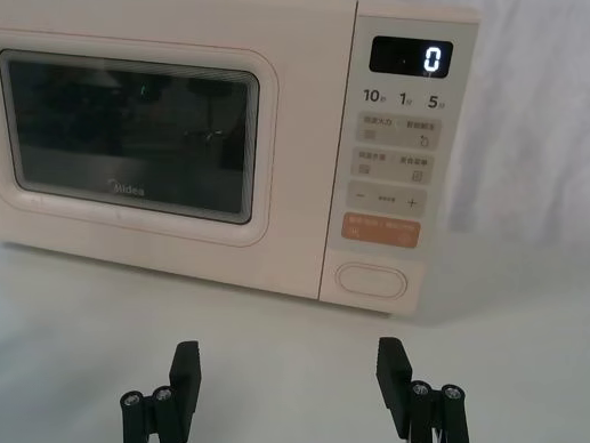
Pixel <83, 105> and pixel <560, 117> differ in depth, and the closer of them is pixel <83, 105>.
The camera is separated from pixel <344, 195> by 34.6 centimetres.
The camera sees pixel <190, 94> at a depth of 33.7 centimetres.
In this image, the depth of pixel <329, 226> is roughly 35.8 centimetres.
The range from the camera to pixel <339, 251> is 36.5 centimetres.
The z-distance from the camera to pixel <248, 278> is 39.3 centimetres.
